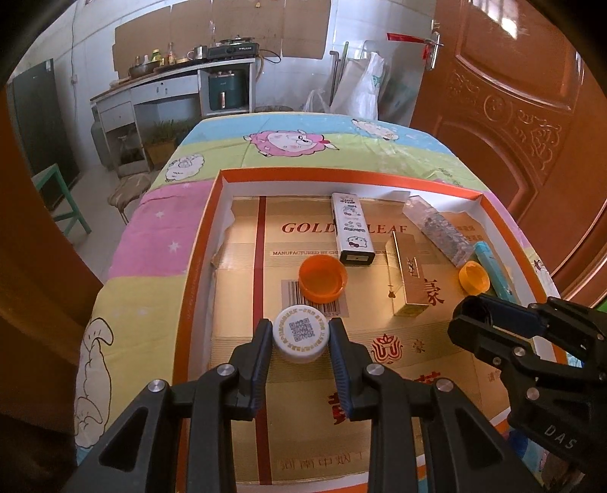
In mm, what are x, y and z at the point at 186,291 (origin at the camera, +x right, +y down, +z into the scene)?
(-62, 14, 114)

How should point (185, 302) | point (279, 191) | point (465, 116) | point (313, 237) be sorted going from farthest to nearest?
point (465, 116) > point (279, 191) > point (313, 237) > point (185, 302)

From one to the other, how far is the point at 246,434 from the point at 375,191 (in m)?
0.223

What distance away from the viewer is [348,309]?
14.4 cm

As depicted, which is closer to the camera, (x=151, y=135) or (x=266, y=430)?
(x=266, y=430)

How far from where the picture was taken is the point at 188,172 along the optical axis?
9.52 inches

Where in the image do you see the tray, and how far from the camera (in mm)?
(197, 266), 131 mm

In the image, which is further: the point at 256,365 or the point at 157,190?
the point at 157,190

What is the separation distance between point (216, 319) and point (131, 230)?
0.132 metres

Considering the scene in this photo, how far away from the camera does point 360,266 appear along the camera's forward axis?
16.5cm

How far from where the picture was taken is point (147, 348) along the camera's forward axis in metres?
0.117

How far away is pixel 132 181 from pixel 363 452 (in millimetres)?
1267

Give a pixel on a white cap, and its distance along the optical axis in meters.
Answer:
(301, 334), 0.113 meters

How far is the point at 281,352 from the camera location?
0.364ft

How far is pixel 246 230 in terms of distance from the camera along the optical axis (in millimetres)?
181

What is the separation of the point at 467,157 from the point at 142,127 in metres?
1.894

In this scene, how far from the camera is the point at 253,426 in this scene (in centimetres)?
10.0

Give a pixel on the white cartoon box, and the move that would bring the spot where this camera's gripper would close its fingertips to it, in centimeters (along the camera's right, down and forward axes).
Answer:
(352, 234), offset (3.7, -5.7, 3.6)

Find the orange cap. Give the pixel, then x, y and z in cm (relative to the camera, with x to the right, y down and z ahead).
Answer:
[323,278], at (1.3, 0.8, 14.3)

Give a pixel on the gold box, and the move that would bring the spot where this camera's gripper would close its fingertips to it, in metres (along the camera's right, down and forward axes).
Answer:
[407, 281], offset (0.067, -0.025, 0.007)

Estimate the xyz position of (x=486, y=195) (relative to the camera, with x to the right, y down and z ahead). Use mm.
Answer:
(314, -118, 289)

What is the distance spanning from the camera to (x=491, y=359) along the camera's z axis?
0.081 metres
